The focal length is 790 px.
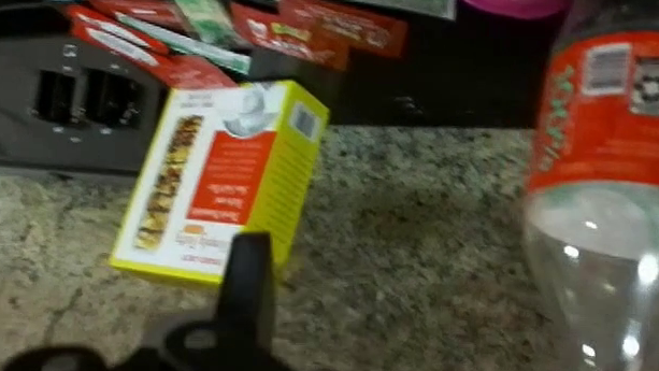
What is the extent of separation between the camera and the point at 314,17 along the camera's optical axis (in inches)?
18.91

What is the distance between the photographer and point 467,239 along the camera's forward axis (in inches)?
24.58

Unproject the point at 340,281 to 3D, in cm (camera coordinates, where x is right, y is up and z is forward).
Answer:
(0.9, -8.1, 67.0)

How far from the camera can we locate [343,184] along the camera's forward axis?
71.0cm

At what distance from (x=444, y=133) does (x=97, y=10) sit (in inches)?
11.79

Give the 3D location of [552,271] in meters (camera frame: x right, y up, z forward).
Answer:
(0.069, -0.027, 0.244)

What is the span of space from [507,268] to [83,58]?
0.490m

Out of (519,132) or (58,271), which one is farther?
(58,271)

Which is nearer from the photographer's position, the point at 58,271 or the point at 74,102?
the point at 74,102

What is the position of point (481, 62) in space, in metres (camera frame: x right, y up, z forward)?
(0.092, 0.075, 0.478)

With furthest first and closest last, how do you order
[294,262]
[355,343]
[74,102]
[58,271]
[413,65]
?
[58,271] → [74,102] → [294,262] → [355,343] → [413,65]

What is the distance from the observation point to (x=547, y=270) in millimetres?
247

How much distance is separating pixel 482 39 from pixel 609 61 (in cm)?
21.8

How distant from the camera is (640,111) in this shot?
0.230 metres

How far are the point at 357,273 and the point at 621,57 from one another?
445 millimetres

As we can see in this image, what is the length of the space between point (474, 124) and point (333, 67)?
11.1 cm

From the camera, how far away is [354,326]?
645 mm

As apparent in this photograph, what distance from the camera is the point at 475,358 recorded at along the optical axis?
1.905 feet

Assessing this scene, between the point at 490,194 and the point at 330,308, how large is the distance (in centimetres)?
16.4

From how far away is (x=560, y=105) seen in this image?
9.88 inches

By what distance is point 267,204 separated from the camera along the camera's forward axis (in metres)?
0.551

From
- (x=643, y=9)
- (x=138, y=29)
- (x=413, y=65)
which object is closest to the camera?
(x=643, y=9)

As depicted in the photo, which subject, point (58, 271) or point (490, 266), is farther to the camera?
point (58, 271)
